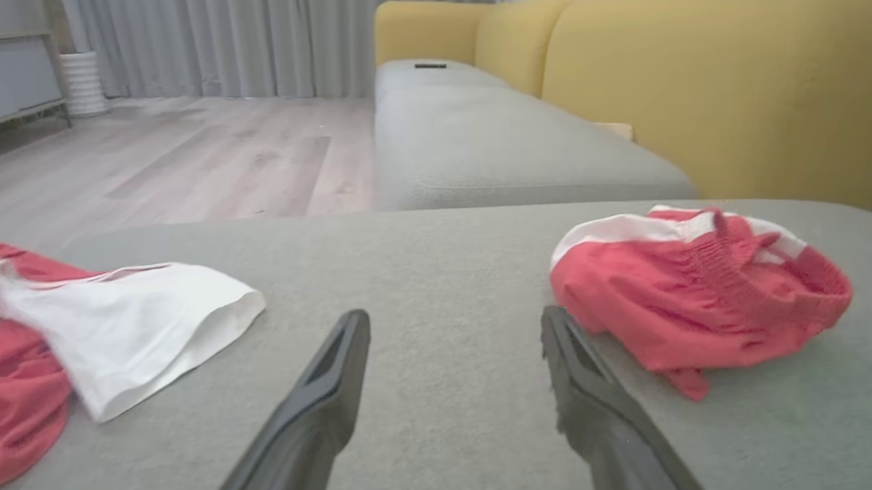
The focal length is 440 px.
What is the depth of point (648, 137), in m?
1.013
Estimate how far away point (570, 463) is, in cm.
22.2
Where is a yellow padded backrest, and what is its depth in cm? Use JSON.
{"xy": [763, 75], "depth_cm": 70.3}
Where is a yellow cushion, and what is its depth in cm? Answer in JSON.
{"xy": [513, 33], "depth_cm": 195.9}
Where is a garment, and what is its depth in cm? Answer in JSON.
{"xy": [704, 285], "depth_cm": 25.4}
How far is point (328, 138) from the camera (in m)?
2.349
